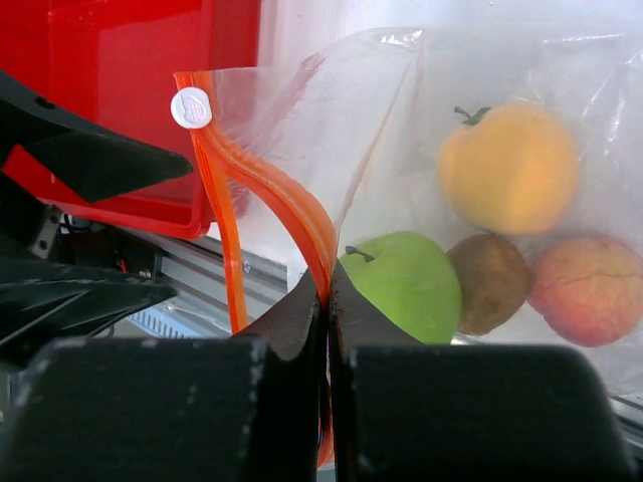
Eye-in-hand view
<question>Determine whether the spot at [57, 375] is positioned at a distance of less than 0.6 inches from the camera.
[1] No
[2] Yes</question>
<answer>1</answer>
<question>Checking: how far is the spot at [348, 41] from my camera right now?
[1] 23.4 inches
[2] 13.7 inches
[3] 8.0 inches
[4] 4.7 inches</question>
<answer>2</answer>
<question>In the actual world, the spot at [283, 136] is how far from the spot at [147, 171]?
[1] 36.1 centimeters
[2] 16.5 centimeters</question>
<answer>2</answer>
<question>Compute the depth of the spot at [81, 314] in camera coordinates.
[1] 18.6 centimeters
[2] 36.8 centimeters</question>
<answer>1</answer>
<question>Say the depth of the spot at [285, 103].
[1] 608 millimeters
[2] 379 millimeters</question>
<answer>2</answer>
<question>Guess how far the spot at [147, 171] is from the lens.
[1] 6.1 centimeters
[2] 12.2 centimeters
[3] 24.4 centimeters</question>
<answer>3</answer>
